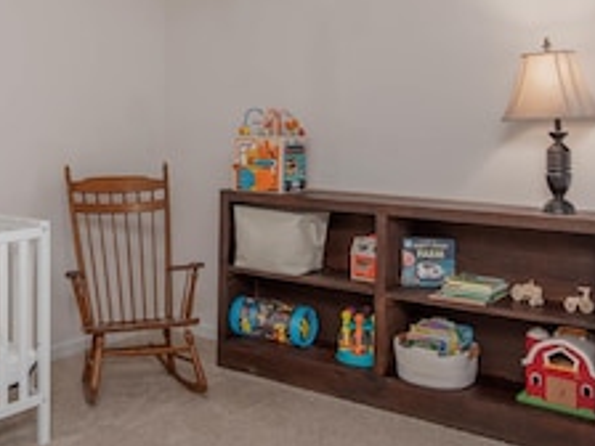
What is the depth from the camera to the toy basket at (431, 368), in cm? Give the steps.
Edge pixels: (394, 362), (478, 369)
True span across the line of sight ≈ 33.6 cm
Span in the image = √((478 − 394)² + (369 − 362)²) = 84 px
Focal length ≈ 770 px
Distance = focal length × true span ÷ span in the image = 770 × 33.6 ÷ 84 = 308.0 cm
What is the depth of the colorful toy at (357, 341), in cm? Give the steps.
Edge pixels: (359, 307), (355, 369)
True span across the line of sight ≈ 26.7 cm
Span in the image = √((359 − 355)² + (369 − 307)²) = 62 px
Distance = focal length × true span ÷ span in the image = 770 × 26.7 ÷ 62 = 331.6 cm
